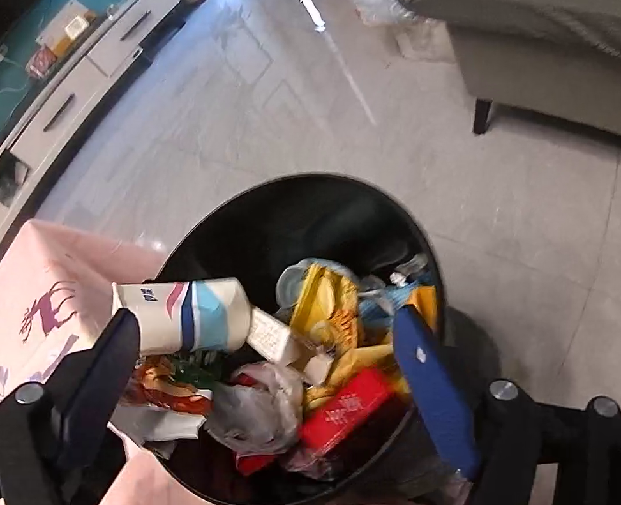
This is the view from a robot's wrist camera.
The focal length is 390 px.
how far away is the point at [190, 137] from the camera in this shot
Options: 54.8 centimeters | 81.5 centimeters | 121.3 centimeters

121.3 centimeters

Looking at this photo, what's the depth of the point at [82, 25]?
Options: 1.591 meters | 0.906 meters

1.591 meters

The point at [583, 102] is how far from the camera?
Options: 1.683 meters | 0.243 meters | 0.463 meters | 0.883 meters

0.463 meters

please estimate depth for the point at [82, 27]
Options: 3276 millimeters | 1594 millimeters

1594 millimeters

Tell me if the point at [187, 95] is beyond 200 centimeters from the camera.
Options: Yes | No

No

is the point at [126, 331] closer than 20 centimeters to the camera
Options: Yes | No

Yes

